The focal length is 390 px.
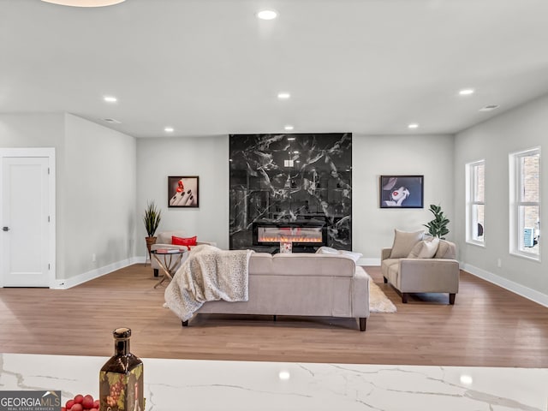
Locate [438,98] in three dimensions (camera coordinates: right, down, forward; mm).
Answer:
(2224, -1450, 5223)

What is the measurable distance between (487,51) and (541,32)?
471 millimetres

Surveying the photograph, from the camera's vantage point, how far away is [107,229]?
7262 mm

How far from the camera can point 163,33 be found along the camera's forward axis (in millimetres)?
3230

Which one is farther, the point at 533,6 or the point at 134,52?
the point at 134,52

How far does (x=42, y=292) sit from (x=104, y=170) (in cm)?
243

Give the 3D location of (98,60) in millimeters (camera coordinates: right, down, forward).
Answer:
(-1740, -1442, 3846)

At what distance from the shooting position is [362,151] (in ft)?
26.6

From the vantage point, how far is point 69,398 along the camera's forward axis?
907mm

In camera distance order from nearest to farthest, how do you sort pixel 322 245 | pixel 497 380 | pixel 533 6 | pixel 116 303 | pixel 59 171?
pixel 497 380
pixel 533 6
pixel 116 303
pixel 59 171
pixel 322 245

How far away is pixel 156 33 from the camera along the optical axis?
10.6 ft

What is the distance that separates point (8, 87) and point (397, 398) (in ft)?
18.0

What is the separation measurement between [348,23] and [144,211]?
6.62 m

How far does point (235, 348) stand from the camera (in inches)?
135

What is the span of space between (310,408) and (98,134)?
710 centimetres

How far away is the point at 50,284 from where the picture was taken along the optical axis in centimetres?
592

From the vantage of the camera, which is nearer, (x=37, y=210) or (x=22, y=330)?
(x=22, y=330)

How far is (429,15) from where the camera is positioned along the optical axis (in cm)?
292

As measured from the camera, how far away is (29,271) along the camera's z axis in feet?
19.6

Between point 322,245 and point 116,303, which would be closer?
point 116,303

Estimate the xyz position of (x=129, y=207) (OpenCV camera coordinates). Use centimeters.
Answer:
(-305, 5, 819)

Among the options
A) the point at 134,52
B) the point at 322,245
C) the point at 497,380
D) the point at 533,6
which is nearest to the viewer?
the point at 497,380

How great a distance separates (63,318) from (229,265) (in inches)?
81.9
